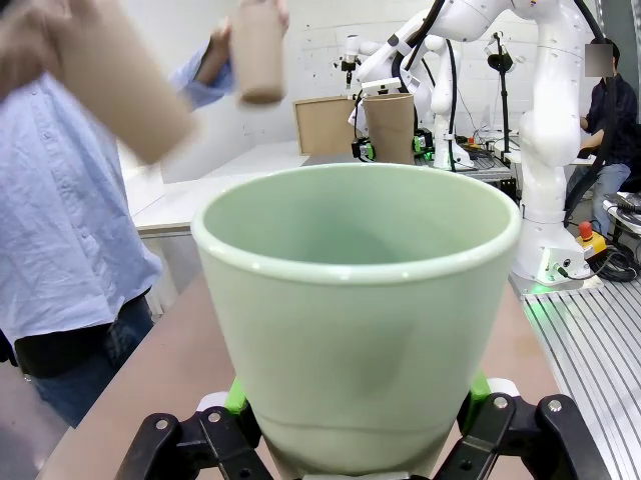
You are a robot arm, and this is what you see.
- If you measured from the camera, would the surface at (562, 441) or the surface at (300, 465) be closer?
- Comparing the surface at (562, 441) and the surface at (300, 465), the smaller distance from the camera belongs to the surface at (562, 441).
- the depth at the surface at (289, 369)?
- Relative to the camera, the surface at (289, 369) sits at a depth of 7.2 cm.
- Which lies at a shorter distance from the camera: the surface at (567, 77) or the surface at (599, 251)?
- Out of the surface at (567, 77) and the surface at (599, 251), closest to the camera is the surface at (567, 77).
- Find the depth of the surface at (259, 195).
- The camera's distance to the surface at (259, 195) comes out to 10.7 cm.
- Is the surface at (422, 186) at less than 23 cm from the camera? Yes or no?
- yes
